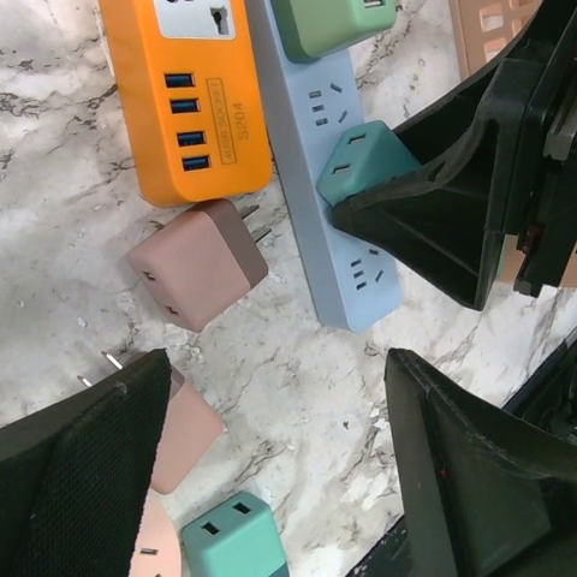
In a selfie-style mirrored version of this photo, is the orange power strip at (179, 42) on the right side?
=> Yes.
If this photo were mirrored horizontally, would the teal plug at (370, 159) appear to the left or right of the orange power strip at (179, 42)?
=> Left.
